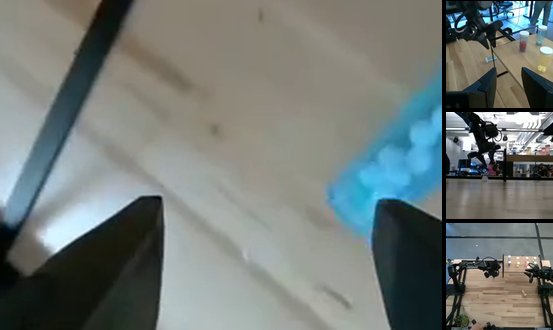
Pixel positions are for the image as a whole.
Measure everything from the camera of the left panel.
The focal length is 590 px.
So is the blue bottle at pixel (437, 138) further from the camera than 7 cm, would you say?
Yes.
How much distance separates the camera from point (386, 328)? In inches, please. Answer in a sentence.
From the viewpoint of this photo, point (386, 328) is 8.0 in away.
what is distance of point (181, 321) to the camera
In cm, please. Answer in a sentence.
Seen from the camera, point (181, 321) lies at a depth of 24.2 cm.
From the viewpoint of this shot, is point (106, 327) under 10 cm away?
Yes.
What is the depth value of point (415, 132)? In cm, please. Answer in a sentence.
From where the picture was taken, point (415, 132) is about 15.9 cm away.
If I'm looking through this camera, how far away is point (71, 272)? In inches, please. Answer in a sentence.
The range from the camera to point (71, 272) is 2.9 in.
